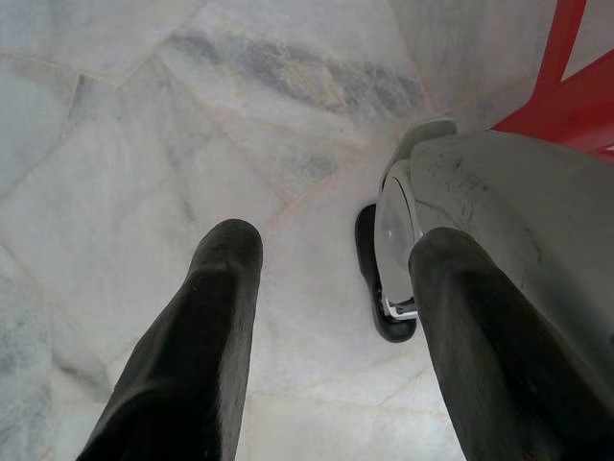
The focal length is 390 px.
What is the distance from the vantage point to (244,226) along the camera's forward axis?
10.0 centimetres

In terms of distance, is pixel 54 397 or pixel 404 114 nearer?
pixel 404 114

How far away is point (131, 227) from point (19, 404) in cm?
35.1

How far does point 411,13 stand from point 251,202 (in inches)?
14.11

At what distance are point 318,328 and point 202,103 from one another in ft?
1.254

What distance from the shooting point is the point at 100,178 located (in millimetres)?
605

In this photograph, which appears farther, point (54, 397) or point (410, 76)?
point (54, 397)

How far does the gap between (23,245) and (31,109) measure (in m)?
0.217

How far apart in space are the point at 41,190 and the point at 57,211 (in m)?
0.042

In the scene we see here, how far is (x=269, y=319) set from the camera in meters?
0.592

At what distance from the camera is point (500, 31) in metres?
0.548

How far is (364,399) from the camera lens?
0.587 metres

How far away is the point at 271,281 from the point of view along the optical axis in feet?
1.935

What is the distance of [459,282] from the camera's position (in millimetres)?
74

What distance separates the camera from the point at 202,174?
590 millimetres

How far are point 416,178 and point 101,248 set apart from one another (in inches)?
22.00

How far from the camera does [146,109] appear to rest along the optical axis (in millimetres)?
592

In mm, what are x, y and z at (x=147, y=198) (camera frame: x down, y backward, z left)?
(-52, -600, 252)

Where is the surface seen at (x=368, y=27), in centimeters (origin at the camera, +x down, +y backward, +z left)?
(-29.8, -56.1, -8.6)

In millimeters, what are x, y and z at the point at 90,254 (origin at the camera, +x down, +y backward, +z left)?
(35, -613, 347)
